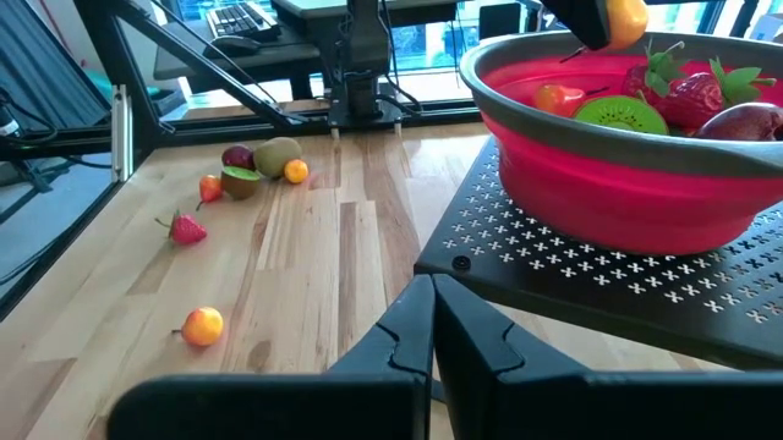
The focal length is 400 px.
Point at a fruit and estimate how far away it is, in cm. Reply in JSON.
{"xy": [622, 18], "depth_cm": 22.8}
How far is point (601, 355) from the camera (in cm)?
31.7
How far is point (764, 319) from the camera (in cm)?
17.5
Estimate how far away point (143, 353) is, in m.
0.333
